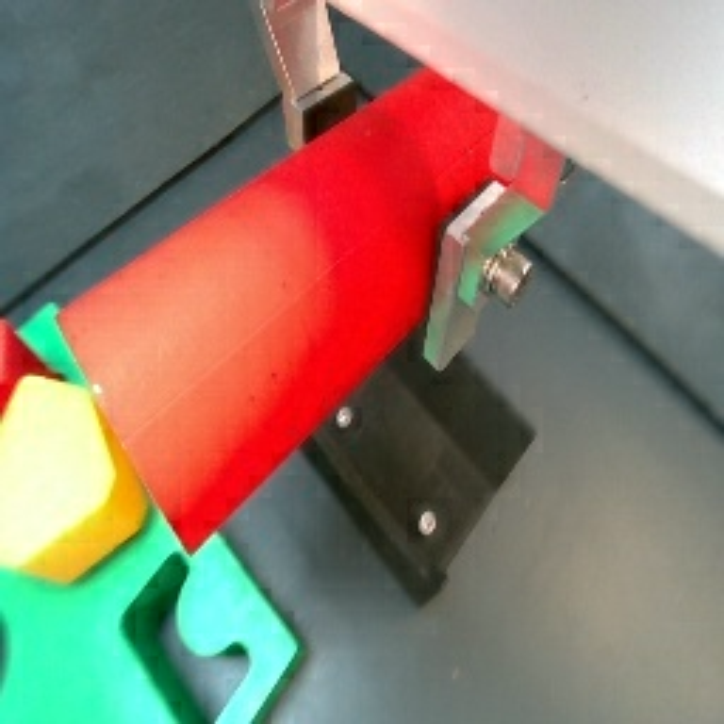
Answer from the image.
Q1. So how far away from us is the red peg near [284, 298] in this picture?
A1. The red peg near [284, 298] lies at roughly 103mm from the camera.

Q2. Where in the image do you see the dark fixture, and how far from the camera (in millimetres)?
A2. [428, 468], 296mm

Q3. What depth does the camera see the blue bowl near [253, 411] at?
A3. The camera can't see the blue bowl from here.

Q4. At which pixel can you see a green board, and how far away, in millimetres?
A4. [210, 637], 219mm

